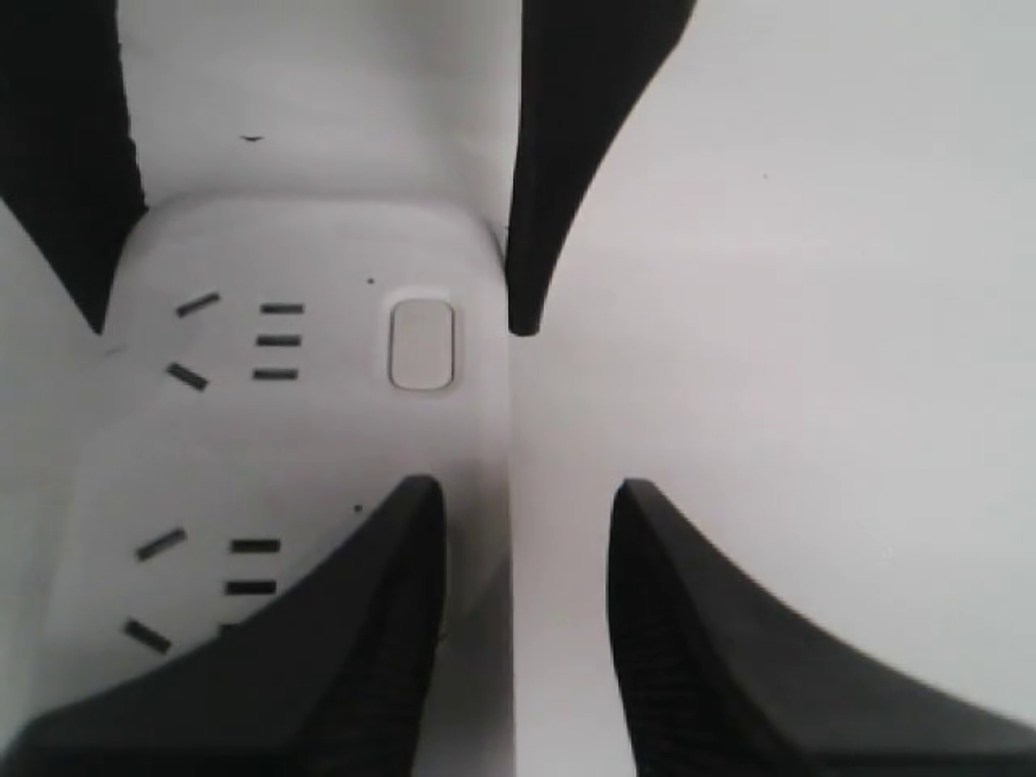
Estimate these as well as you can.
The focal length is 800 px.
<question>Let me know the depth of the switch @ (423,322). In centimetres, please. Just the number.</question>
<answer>14.8</answer>
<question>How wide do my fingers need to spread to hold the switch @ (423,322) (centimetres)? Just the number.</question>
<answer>1.2</answer>
